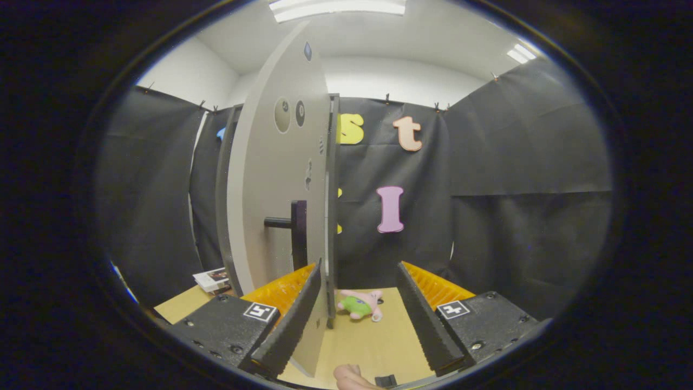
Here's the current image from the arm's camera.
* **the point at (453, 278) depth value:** 974 mm
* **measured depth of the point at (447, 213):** 1054 mm
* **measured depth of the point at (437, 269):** 1068 mm
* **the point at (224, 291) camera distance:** 576 mm
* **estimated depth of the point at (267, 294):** 99 mm
